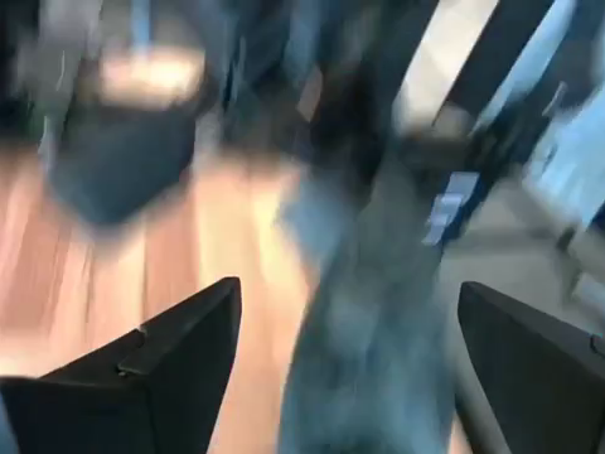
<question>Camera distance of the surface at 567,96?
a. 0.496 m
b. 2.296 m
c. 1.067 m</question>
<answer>a. 0.496 m</answer>
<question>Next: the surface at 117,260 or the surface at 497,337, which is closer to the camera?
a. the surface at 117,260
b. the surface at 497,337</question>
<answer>b. the surface at 497,337</answer>
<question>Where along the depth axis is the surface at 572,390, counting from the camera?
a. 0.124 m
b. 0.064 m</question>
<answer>b. 0.064 m</answer>
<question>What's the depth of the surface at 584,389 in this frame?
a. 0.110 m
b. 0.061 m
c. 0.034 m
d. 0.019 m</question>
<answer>b. 0.061 m</answer>
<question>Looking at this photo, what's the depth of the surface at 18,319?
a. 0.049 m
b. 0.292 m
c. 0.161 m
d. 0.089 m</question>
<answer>b. 0.292 m</answer>
